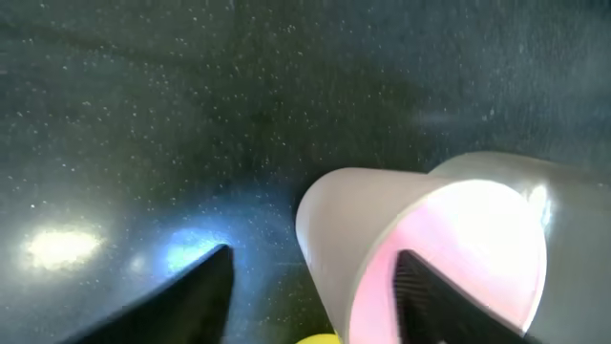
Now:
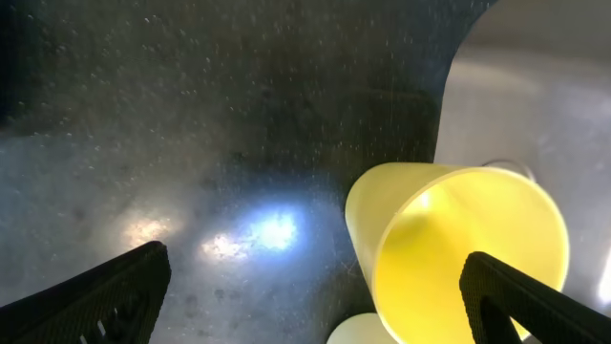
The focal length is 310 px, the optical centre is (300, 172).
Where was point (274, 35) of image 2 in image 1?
[195, 209]
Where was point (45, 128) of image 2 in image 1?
out of view
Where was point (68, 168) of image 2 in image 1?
out of view
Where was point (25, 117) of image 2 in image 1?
out of view
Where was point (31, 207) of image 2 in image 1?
out of view
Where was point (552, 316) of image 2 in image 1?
on the gripper
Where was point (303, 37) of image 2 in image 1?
[229, 209]
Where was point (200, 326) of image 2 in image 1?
out of view
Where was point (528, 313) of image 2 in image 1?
on the gripper
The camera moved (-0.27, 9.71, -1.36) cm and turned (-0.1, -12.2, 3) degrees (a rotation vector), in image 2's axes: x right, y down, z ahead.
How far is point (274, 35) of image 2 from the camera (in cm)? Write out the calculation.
Same point in image 1: (195, 209)
Lens distortion: small
Corrected for the turn = (195, 209) rotated by (0.1, 12.2, -3) degrees = (267, 210)
Parallax in y = 210 − 35 = 175 px
Pixels from centre = 210 − 172 = 38 px
Depth = (focal length × move down − pixels from centre × move ahead) ÷ parallax = (310 × 9.71 − 38 × (-1.36)) ÷ 175 = (3010.1 − (-51.68)) ÷ 175 = 3061.78 ÷ 175 = 17.5 cm
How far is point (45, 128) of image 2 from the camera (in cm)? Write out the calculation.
Same point in image 1: out of view, so can't triangulate
Estimated depth ≈ 16.3 cm
